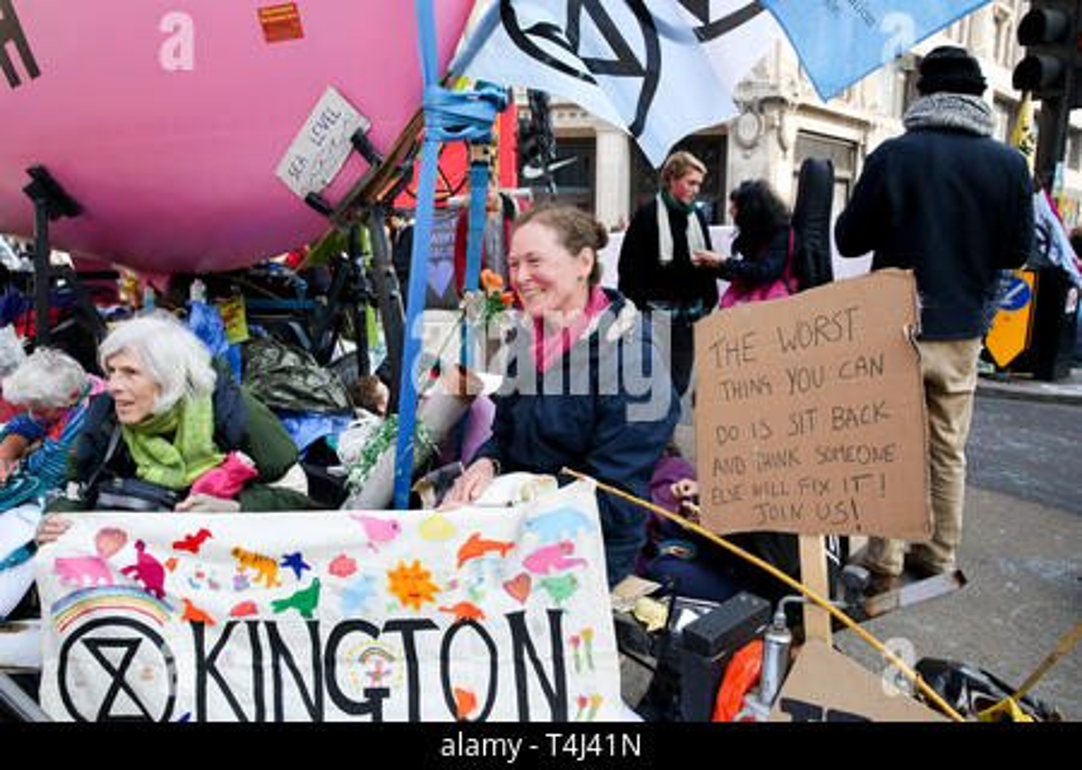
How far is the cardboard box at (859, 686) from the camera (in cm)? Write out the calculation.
Edge pixels: (768, 718), (951, 720)
Physical size ≈ 35.0 cm
Size in the image = √((951 − 768)² + (720 − 718)²) = 183 px
Focal length ≈ 740 px
Depth = focal length × physical size / size in the image = 740 × 35.0 / 183 = 141.5 cm
